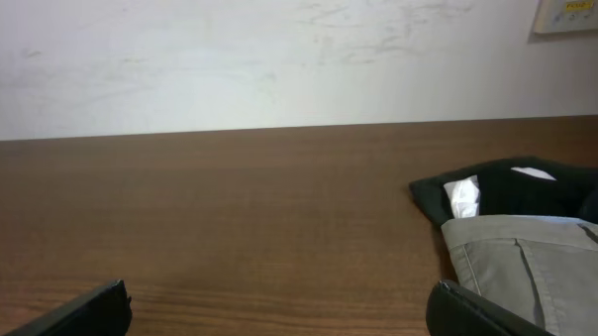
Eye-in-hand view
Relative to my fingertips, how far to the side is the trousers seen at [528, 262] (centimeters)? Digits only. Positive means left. -20.4
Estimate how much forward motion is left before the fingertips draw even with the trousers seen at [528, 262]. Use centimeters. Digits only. 13.7
